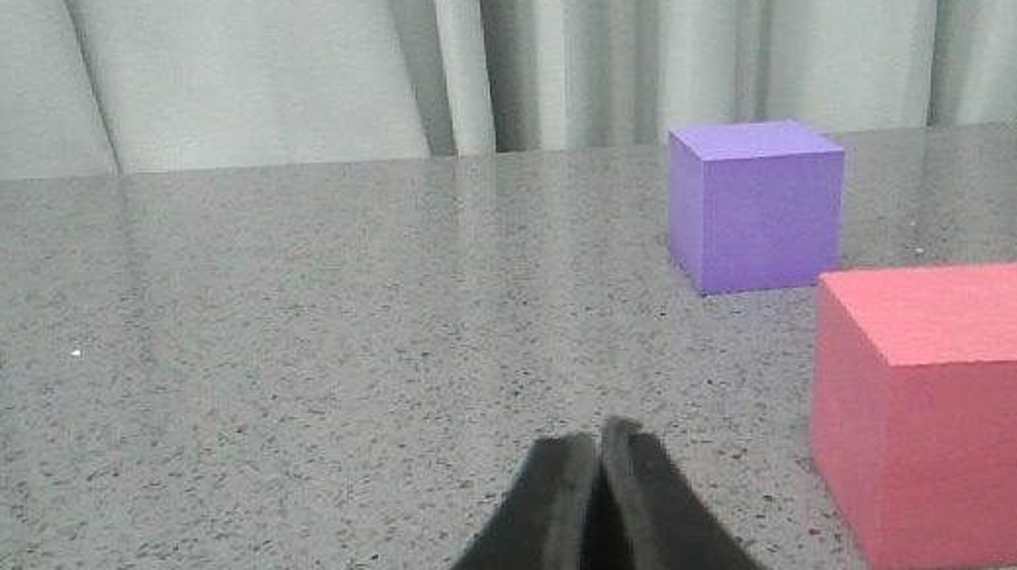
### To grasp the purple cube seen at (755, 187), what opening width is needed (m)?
Just about 0.076 m.

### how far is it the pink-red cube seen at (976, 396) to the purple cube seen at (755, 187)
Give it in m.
roughly 0.184 m

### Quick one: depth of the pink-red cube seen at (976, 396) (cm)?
That's 22.4 cm.

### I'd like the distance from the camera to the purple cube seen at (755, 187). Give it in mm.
Roughly 395 mm from the viewpoint.

